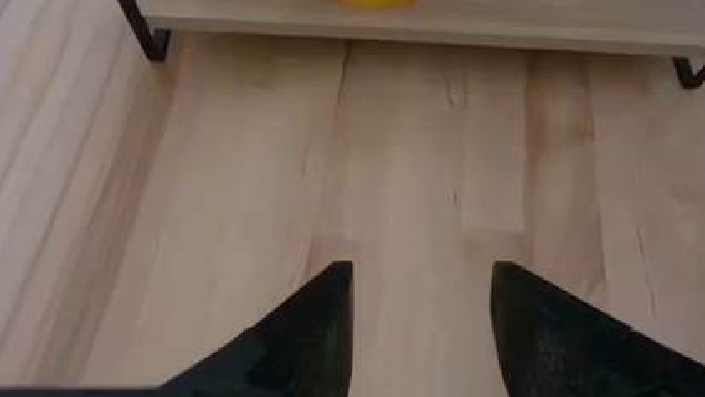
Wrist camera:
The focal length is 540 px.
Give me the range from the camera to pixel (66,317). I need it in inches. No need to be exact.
13 inches
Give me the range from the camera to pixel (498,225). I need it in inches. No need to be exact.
14 inches
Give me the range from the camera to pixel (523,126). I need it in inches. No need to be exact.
15 inches
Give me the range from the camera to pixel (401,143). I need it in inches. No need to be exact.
15 inches
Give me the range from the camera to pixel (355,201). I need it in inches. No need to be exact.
14 inches
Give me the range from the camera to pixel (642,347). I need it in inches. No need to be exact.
3 inches
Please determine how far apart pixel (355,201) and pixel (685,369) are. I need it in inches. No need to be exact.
12 inches
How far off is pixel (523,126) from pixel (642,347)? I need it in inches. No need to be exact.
13 inches
